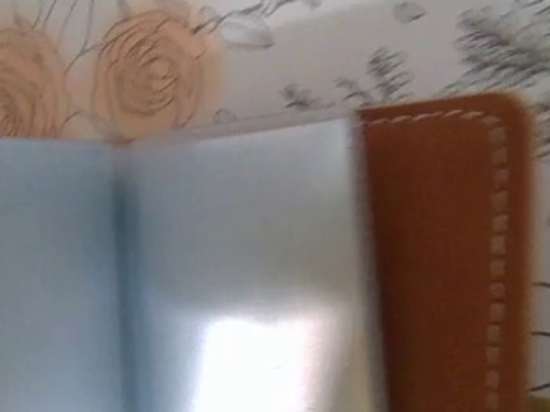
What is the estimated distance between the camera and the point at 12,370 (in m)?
0.102

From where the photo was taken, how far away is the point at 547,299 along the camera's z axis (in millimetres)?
120

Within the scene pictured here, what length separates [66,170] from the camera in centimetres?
11.7

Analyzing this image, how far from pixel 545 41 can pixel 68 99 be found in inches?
3.71

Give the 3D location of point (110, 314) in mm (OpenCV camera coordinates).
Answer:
(-29, 19, 125)

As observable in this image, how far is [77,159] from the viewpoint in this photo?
12.0 cm

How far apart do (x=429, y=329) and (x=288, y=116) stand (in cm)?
5.1

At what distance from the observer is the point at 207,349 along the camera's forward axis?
4.65 inches

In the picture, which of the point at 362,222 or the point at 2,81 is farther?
the point at 2,81

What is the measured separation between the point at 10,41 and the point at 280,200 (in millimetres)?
91

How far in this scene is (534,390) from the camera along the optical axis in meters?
0.121

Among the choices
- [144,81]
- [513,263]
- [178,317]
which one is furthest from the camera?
[144,81]

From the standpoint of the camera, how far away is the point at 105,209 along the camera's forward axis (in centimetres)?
12.5

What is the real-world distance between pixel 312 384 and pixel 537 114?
5.5cm

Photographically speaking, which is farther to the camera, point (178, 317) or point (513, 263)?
point (178, 317)

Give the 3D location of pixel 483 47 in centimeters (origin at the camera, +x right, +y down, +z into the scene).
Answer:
(3.3, -2.5, 12.5)

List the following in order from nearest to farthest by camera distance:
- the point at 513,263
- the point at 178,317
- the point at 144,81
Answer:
the point at 513,263 → the point at 178,317 → the point at 144,81

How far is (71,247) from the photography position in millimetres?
116

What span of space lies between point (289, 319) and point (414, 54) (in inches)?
1.99

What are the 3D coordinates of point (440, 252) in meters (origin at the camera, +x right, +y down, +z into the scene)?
(0.023, 0.007, 0.105)

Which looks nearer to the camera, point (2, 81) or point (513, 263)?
point (513, 263)

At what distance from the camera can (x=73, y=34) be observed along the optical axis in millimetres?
158
